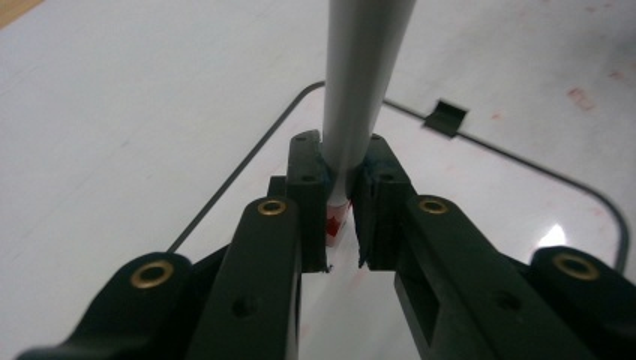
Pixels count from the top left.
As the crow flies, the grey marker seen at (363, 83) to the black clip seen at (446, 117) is 11.4 centimetres.
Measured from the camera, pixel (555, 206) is 14.0 centimetres away.
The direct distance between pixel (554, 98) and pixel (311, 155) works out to 15.2 centimetres.
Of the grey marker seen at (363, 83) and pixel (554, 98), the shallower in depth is the grey marker seen at (363, 83).
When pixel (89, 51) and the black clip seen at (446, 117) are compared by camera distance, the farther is pixel (89, 51).
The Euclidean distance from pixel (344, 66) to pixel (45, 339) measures 16.0 centimetres.
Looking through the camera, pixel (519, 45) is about 18.9 centimetres away.
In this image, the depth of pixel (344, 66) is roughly 6.3 centimetres.
